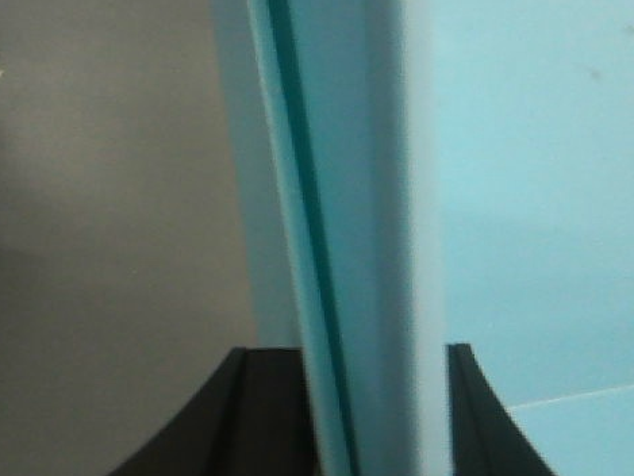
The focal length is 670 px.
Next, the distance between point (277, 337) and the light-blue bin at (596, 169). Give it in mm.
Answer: 118 mm
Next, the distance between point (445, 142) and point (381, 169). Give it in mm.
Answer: 129 mm
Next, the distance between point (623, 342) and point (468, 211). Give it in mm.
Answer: 72 mm
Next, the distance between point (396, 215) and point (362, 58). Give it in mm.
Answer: 19 mm
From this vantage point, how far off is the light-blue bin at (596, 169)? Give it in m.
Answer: 0.203 m
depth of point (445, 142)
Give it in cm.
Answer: 19.8 cm
